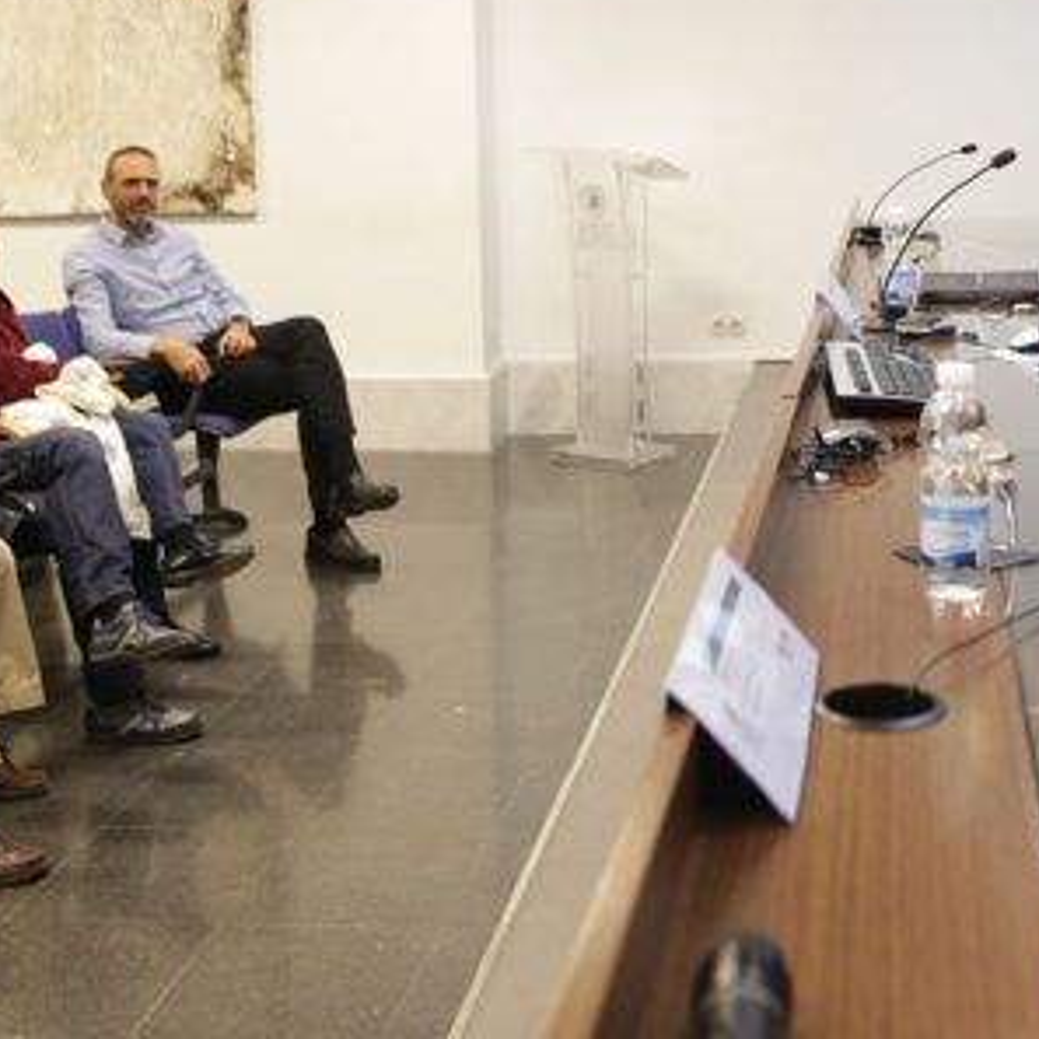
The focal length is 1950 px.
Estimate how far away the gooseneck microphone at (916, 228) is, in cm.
405.5
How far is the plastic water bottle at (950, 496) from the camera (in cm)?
193.8
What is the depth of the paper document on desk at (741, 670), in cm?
137.6
